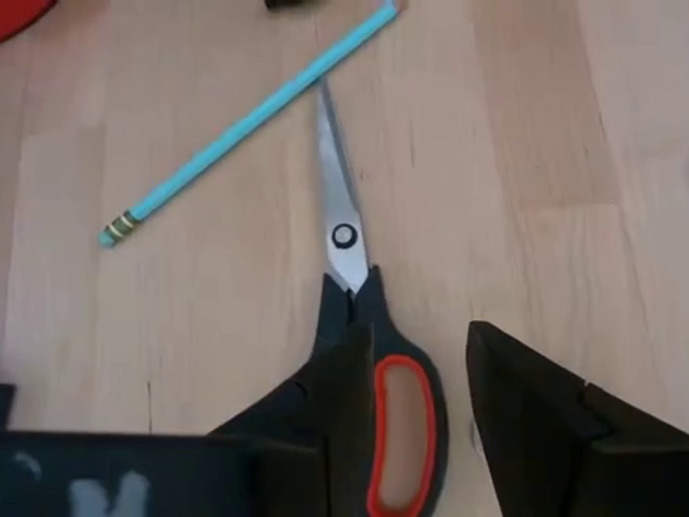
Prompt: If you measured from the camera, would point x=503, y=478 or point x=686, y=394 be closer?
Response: point x=503, y=478

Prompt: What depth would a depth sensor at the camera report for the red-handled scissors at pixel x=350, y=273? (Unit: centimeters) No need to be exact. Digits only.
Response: 20

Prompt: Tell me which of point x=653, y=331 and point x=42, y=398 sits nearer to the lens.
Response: point x=653, y=331

